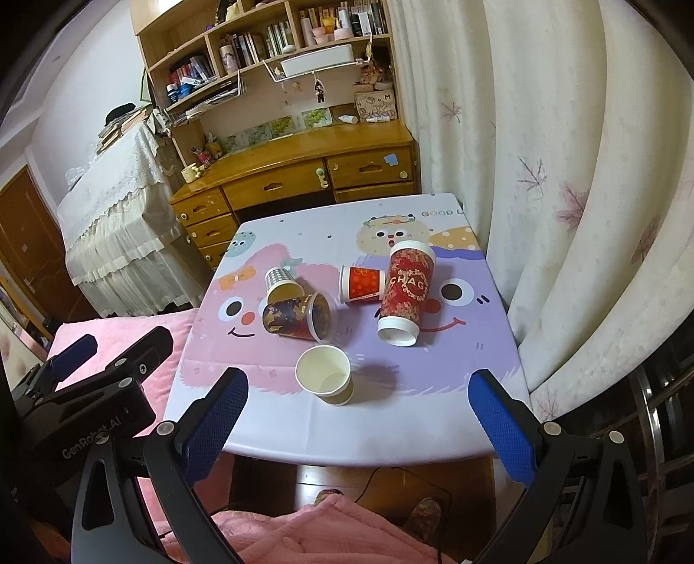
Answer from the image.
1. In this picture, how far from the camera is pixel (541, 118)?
22.6 centimeters
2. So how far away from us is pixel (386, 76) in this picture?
112.6 centimeters
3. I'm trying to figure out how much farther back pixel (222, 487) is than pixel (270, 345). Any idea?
19.5 centimeters
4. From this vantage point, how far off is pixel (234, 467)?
102.7 centimeters
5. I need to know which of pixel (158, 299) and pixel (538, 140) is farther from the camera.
Pixel (158, 299)
